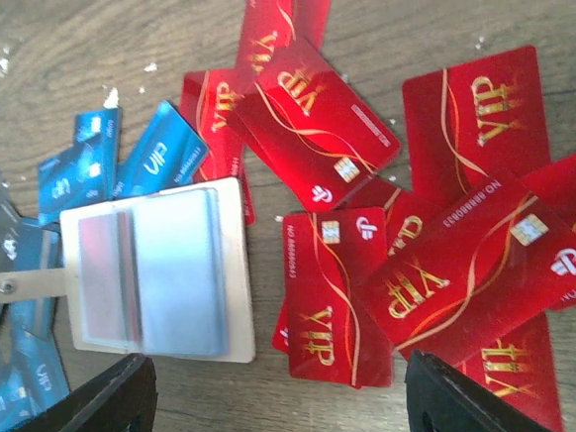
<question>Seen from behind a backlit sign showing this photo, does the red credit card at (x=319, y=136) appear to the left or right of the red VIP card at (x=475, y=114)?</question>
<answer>Right.</answer>
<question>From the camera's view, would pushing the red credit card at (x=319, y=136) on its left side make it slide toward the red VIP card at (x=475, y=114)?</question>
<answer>Yes.</answer>
